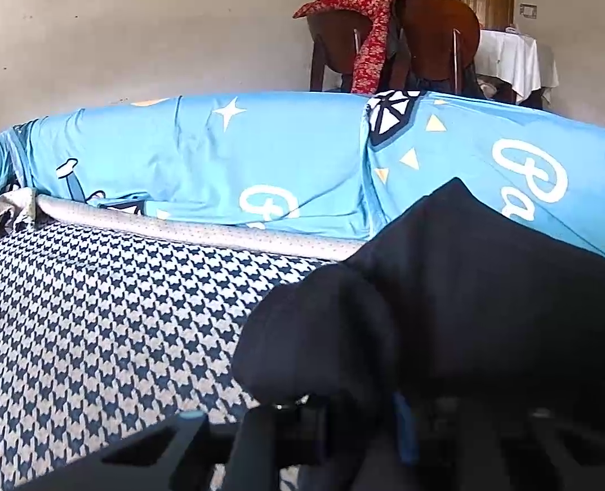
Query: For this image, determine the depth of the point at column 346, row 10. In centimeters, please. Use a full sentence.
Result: Seen from the camera, the point at column 346, row 10 lies at a depth of 145.7 centimeters.
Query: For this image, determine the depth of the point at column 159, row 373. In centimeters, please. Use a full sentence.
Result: Seen from the camera, the point at column 159, row 373 lies at a depth of 32.2 centimeters.
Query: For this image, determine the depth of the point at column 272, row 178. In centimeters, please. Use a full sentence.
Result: Seen from the camera, the point at column 272, row 178 lies at a depth of 49.8 centimeters.
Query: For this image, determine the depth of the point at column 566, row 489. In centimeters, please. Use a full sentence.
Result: Seen from the camera, the point at column 566, row 489 lies at a depth of 5.0 centimeters.
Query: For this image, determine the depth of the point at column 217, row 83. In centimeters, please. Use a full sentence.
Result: Seen from the camera, the point at column 217, row 83 lies at a depth of 159.1 centimeters.
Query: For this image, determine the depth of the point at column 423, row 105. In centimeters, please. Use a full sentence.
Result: Seen from the camera, the point at column 423, row 105 lies at a depth of 43.1 centimeters.
